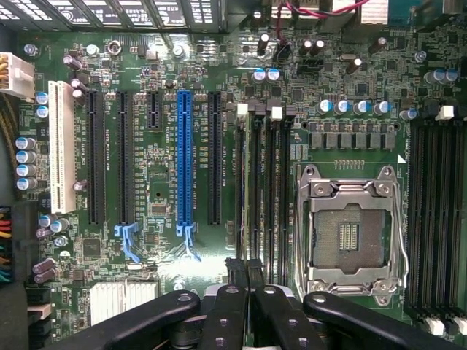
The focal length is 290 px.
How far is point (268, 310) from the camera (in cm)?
9.3
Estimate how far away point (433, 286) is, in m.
0.209
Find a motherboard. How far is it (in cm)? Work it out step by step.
Position in the image: (182, 157)
Endpoints: (17, 183), (461, 183)
Span in pixels = 461 - 17 = 444 px
Real span: about 31.1 cm
Distance from the camera = focal length * real span / span in pixels = 290 * 31.1 / 444 = 20.3 cm
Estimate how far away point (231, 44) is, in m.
0.200
